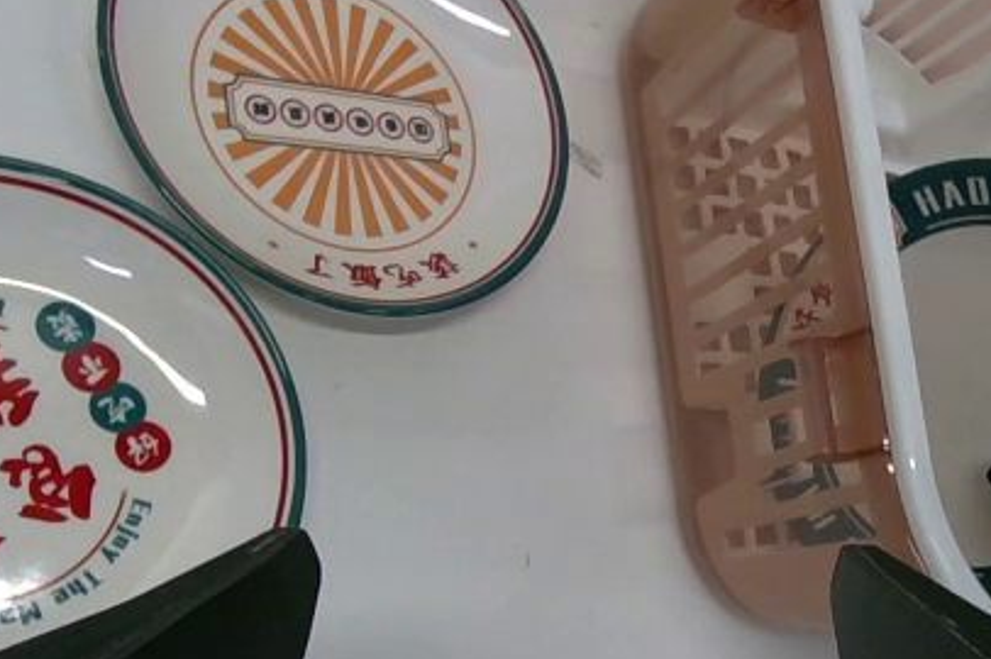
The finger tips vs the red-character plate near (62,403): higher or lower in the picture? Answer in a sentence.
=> In the picture, the finger tips appear lower than the red-character plate near (62,403).
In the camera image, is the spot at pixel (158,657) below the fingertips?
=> Yes.
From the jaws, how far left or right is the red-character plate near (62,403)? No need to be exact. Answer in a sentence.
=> The arm's lateral step to align the jaws with the red-character plate near (62,403) is 0.18 m left.
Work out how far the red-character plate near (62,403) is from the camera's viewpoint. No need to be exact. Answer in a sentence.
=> From the viewpoint of this photo, the red-character plate near (62,403) is 0.33 m away.
